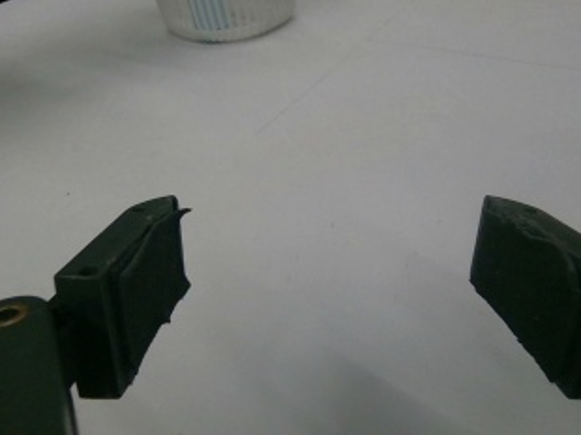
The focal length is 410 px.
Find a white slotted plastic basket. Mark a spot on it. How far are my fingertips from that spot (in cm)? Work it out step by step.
Where the fingertips would meet: at (327, 241), depth ≈ 11.2 cm
White slotted plastic basket: at (214, 14), depth ≈ 31.3 cm
Ahead = object depth - fingertip depth = 31.3 - 11.2 = 20.1 cm
Right of the fingertips ≈ -7.1 cm
Down from the fingertips ≈ -16.0 cm
Straight-line distance = √(ahead² + right² + down²) = √(20.1² + (-7.1)² + (-16.0)²) = 26.7 cm
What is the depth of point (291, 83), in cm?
27.4
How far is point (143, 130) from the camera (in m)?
0.256
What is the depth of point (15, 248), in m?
0.197
